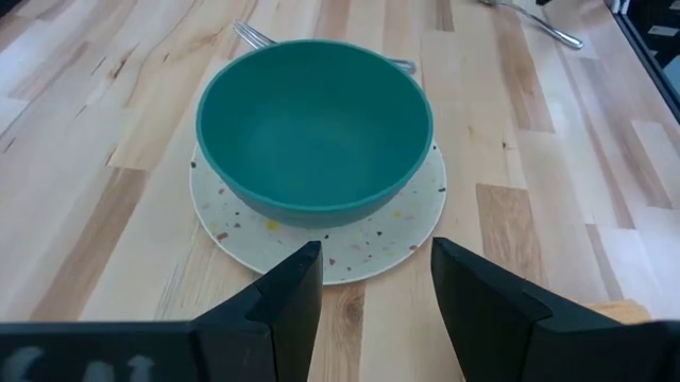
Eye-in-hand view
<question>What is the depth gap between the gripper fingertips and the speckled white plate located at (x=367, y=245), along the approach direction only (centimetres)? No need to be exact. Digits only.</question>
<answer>12</answer>
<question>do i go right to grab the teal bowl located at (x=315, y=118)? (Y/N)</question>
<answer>N</answer>
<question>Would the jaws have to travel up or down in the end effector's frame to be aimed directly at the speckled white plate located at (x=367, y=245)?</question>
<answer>down</answer>
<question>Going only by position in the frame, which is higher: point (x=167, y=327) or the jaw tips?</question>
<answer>the jaw tips</answer>
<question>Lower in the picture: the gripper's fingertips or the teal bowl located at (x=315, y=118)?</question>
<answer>the gripper's fingertips</answer>
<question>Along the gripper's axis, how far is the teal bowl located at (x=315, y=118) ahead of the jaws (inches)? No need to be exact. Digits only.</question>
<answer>8</answer>
